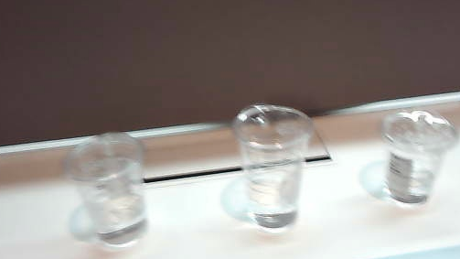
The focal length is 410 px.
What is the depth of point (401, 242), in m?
0.51
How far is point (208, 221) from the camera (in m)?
0.56
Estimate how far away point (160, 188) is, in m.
0.63
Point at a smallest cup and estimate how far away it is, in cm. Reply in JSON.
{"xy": [419, 136], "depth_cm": 52.0}
